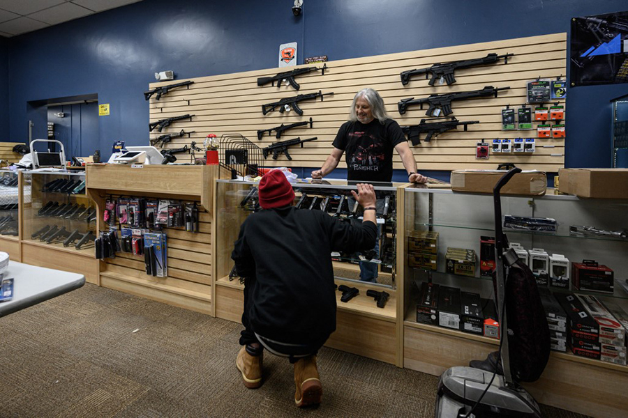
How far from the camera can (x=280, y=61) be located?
4199mm

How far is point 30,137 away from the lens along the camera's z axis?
22.3ft

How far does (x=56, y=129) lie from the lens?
6.81m

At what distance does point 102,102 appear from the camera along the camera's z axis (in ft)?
18.9

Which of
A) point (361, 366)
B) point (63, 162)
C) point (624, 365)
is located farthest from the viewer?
point (63, 162)

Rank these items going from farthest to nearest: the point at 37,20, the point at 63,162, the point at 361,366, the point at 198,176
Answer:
the point at 37,20 → the point at 63,162 → the point at 198,176 → the point at 361,366

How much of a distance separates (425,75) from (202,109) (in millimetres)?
2962

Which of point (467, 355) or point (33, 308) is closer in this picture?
point (467, 355)

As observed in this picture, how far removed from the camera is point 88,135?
20.9ft

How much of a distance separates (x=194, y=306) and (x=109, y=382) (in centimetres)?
98

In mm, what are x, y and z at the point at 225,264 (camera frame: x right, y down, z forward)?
(-744, 464, 2826)

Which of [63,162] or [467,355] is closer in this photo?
[467,355]

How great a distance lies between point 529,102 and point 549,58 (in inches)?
15.2

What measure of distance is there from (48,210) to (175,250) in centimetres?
219

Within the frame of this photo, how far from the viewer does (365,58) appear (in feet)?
12.1

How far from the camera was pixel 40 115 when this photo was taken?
680 cm

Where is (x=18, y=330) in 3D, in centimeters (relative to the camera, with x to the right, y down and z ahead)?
(-222, 92, 254)

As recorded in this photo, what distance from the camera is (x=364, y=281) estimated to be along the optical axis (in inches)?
97.9

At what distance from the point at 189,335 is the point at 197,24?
430 centimetres

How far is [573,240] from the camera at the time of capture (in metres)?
1.92

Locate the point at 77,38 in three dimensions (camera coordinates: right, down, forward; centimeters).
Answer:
(-420, -303, 601)

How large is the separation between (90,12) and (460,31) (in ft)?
19.5

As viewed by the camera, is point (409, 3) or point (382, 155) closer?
point (382, 155)
